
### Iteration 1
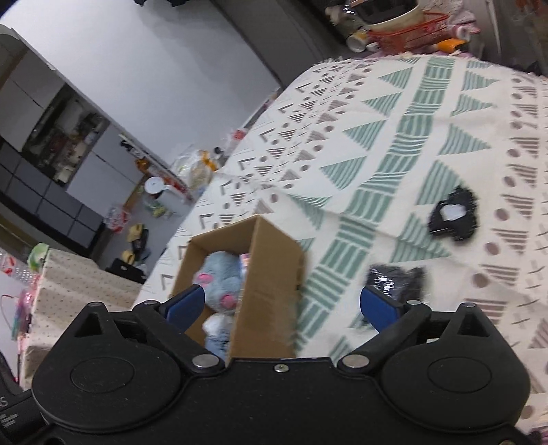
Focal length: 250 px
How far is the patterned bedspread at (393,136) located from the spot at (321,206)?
16 centimeters

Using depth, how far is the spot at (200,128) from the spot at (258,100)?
44 centimeters

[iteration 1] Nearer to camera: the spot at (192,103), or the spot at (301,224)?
the spot at (301,224)

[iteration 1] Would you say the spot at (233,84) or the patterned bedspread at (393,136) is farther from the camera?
the spot at (233,84)


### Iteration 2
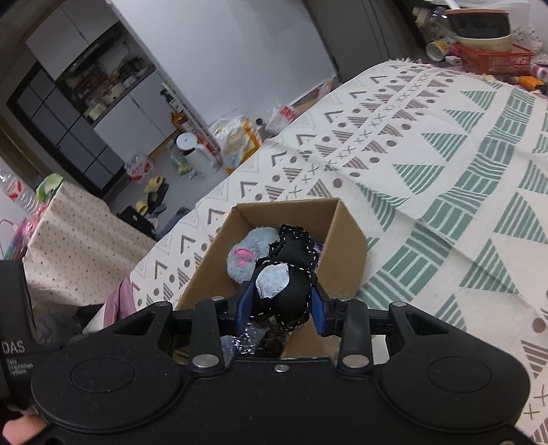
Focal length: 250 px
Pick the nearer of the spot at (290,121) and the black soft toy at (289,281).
the black soft toy at (289,281)

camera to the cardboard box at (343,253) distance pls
22 centimeters

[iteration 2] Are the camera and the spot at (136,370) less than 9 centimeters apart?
yes


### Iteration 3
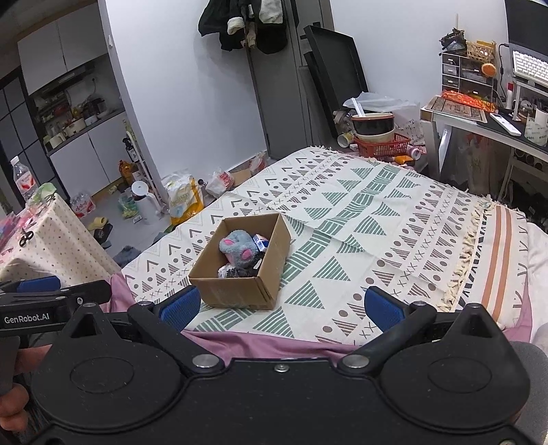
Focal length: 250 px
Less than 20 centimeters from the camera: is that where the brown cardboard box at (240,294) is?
no

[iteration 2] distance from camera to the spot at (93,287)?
54 centimeters

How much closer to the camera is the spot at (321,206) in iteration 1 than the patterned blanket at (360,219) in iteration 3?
28 centimeters

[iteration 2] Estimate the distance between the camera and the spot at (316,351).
19 centimeters

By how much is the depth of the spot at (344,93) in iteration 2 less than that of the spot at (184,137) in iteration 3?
101 centimeters

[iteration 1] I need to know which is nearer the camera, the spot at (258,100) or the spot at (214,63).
the spot at (214,63)

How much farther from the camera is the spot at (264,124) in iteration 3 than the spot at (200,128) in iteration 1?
56 centimeters

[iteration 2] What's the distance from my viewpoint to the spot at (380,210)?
30 centimeters

